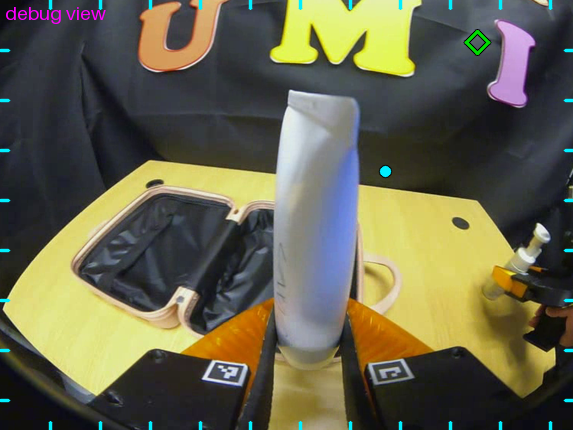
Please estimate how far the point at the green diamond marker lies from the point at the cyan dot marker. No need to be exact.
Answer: I get 48 cm.
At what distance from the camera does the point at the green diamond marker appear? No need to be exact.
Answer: 28 cm or so.
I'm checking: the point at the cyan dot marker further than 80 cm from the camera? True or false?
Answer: False
